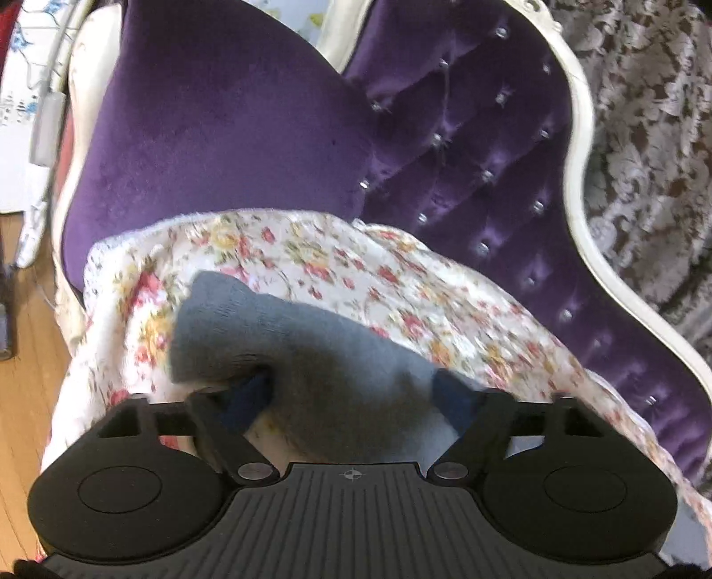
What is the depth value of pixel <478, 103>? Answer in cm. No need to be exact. I'd say 39 cm.
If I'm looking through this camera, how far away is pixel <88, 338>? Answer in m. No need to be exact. 0.12 m.
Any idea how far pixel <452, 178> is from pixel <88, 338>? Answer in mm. Straight line: 470 mm.
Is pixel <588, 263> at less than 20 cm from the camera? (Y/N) N.
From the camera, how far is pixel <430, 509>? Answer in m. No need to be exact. 0.05 m or so.
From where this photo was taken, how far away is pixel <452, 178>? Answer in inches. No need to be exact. I'd say 18 in.
